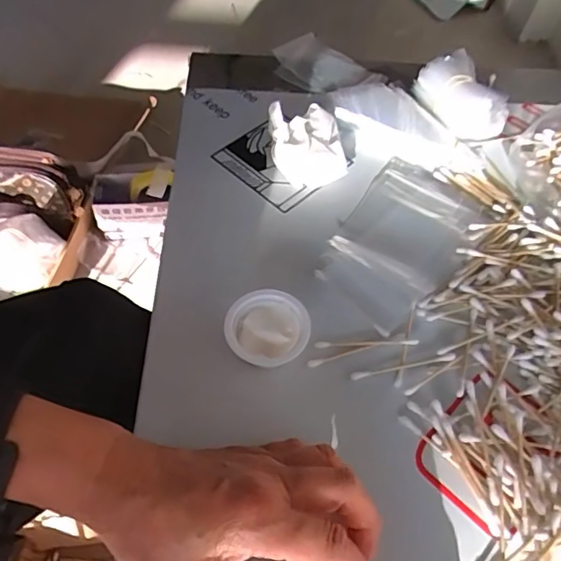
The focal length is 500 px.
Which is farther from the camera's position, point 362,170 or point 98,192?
point 98,192

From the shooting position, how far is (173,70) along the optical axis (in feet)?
4.01

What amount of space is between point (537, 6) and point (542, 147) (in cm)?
110.4

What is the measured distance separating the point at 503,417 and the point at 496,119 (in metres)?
0.26

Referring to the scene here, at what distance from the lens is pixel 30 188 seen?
2.741ft

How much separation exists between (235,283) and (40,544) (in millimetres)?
460

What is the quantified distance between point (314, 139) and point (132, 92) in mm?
906

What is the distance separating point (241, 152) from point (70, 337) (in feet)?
0.72

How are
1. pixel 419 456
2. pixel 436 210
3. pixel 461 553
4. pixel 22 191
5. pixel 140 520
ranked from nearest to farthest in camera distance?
pixel 140 520 → pixel 461 553 → pixel 419 456 → pixel 436 210 → pixel 22 191

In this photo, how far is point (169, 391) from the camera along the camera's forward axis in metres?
0.34

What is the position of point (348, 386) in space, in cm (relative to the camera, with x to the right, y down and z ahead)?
(4.6, 7.1, 33.7)

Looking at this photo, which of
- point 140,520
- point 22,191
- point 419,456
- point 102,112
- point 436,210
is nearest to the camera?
point 140,520

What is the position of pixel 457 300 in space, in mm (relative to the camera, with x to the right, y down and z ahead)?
(130, 15, 370)

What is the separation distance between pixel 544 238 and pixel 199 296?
0.885ft

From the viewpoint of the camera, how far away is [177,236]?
408 millimetres

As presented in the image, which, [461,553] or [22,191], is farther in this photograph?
[22,191]

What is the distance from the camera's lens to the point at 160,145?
3.791 ft

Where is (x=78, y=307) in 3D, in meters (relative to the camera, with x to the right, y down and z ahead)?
(-0.144, 0.019, 0.357)

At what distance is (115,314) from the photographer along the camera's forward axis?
0.36m

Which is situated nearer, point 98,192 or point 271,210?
point 271,210

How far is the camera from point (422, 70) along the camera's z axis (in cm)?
48.2

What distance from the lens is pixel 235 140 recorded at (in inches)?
18.40

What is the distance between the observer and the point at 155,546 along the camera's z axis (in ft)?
0.76
